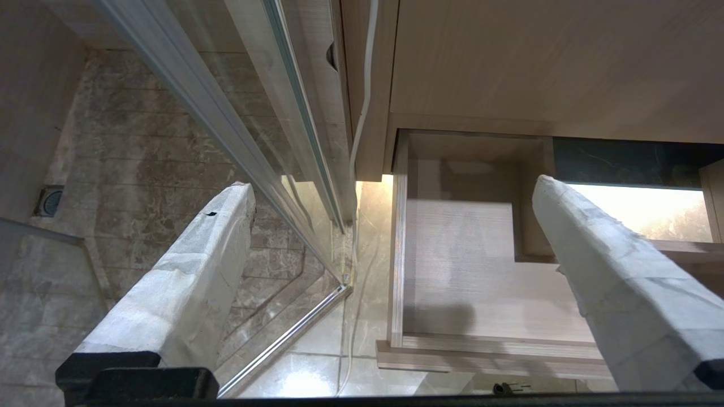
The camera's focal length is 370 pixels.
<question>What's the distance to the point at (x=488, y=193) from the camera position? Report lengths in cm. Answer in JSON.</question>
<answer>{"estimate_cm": 69.6}</answer>
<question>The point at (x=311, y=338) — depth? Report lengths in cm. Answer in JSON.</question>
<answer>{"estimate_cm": 83.1}</answer>
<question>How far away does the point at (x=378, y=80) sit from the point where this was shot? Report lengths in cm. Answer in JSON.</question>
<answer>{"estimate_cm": 44.0}</answer>
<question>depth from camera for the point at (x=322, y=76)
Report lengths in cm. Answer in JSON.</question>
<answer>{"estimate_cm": 36.7}</answer>
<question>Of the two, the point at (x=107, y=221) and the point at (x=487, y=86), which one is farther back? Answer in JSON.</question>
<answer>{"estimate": "point at (x=107, y=221)"}</answer>
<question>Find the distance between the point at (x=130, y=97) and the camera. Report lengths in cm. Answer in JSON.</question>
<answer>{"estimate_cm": 98.1}</answer>
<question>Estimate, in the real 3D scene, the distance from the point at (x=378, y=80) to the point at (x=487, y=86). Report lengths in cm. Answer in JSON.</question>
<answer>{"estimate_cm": 13.2}</answer>
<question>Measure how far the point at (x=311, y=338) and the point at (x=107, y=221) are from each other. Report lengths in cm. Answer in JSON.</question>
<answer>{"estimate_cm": 56.4}</answer>
